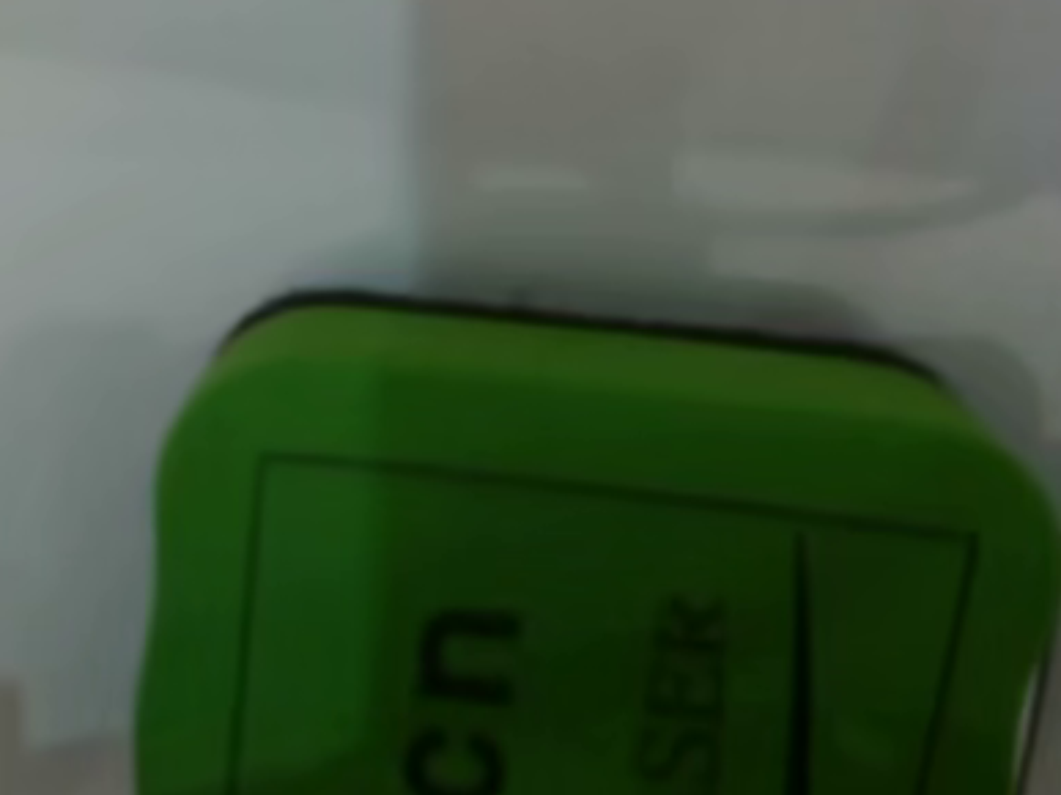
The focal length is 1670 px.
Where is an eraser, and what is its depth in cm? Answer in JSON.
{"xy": [599, 790], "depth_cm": 11.9}
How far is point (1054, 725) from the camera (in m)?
0.15
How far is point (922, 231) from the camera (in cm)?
13.8
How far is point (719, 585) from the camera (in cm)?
11.4
